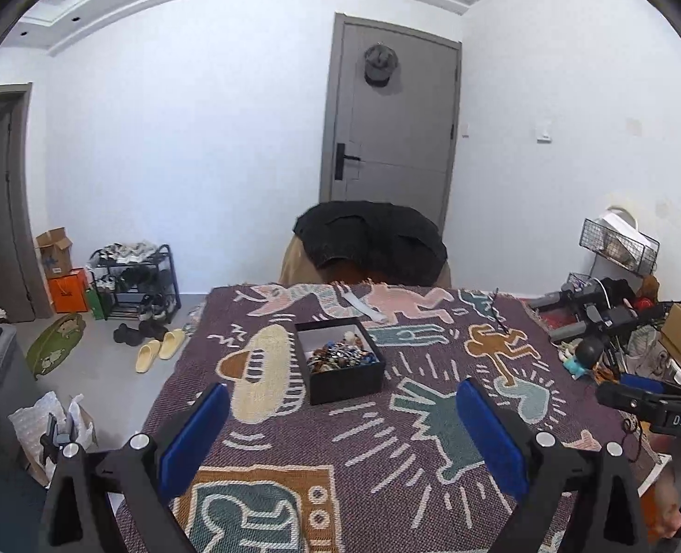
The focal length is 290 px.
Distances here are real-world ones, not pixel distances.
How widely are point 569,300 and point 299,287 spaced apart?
2.203 ft

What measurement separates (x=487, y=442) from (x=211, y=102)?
1.97 m

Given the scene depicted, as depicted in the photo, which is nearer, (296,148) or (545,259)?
(545,259)

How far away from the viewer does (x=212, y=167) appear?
1.59 m

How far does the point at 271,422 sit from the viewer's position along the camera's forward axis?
32.1 centimetres

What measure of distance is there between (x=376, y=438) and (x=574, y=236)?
3.567 ft

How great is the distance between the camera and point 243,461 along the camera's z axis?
0.852 feet

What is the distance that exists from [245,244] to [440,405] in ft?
5.67

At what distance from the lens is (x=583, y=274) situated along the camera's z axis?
2.587 ft

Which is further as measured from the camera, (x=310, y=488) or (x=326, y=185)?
(x=326, y=185)

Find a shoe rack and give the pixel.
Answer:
(134, 278)

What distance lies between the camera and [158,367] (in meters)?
1.31

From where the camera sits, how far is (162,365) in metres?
1.33

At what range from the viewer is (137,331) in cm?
147.6

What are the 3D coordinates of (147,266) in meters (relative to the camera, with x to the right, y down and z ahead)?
(-1.274, -0.090, 1.581)

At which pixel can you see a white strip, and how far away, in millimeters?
(362, 307), 599 millimeters

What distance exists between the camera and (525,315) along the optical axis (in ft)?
2.05

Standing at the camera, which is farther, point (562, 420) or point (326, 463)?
point (562, 420)

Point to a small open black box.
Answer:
(343, 363)

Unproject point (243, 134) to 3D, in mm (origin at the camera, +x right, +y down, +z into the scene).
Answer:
(-600, -889, 1547)
